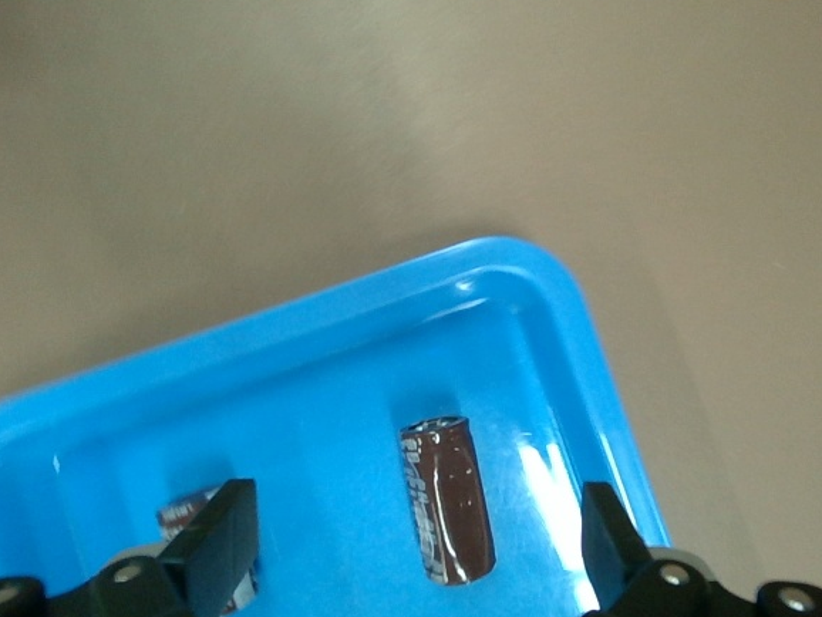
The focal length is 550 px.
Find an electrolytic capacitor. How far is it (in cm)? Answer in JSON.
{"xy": [451, 498], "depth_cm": 21.7}
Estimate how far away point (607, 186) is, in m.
0.252
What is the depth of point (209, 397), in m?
0.240
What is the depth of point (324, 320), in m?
0.215
